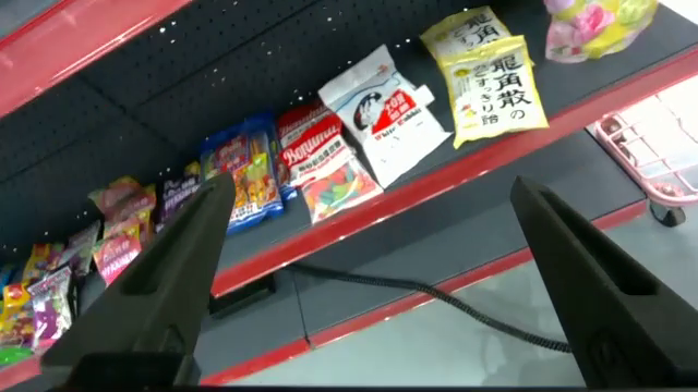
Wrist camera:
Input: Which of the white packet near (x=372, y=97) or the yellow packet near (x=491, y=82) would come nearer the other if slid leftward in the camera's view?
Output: The yellow packet.
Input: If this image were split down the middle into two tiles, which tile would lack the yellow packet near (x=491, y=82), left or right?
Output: Left.
